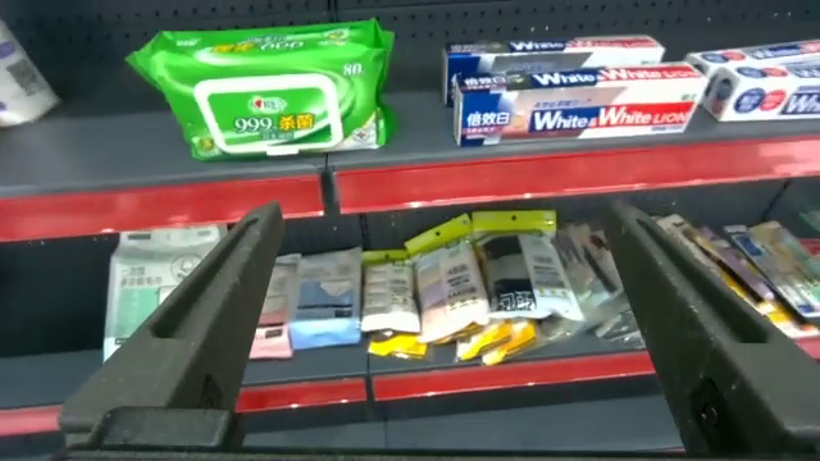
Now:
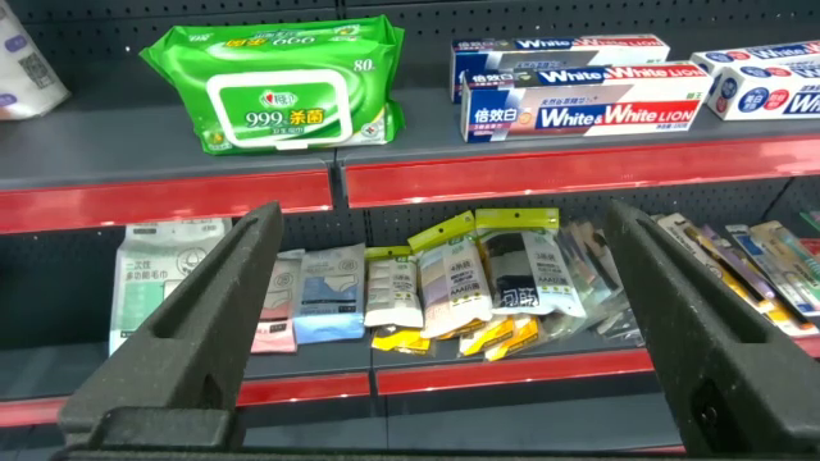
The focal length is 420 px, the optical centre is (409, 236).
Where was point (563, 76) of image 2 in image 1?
[556, 78]
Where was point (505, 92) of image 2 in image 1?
[497, 95]
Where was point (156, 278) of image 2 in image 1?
[151, 284]
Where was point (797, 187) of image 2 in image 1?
[797, 188]
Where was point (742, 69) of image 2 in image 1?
[738, 70]
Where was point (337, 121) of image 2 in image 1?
[327, 125]
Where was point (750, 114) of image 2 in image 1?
[746, 115]
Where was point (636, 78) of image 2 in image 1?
[629, 80]
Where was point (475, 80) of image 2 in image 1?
[467, 83]
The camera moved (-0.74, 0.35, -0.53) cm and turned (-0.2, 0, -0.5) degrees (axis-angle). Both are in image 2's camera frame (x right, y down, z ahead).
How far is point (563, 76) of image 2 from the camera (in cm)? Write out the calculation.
In image 1: (556, 78)
Lens distortion: small
With the camera's turn undone = (556, 78) rotated by (0.2, 0, 0.5) degrees = (558, 78)
Parallax in x = 558 − 563 = -5 px, too small to triangulate
Depth ≈ 38.5 cm
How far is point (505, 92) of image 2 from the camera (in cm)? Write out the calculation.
In image 1: (497, 95)
Lens distortion: small
With the camera's turn undone = (497, 95) rotated by (0.2, 0, 0.5) degrees = (498, 94)
Parallax in x = 498 − 505 = -7 px, too small to triangulate
Depth ≈ 37.7 cm
